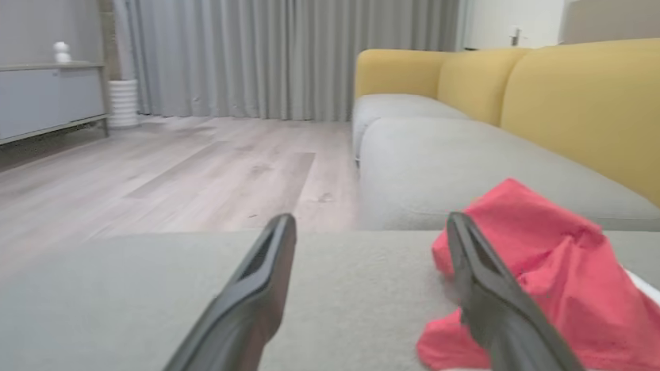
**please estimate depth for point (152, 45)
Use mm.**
3679 mm

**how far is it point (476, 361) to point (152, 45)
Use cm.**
407.4 cm

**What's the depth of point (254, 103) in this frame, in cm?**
379.6 cm

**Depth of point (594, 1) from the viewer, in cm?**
147.8 cm

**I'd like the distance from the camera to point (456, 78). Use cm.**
233.4 cm

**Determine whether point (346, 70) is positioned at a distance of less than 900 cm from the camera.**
Yep

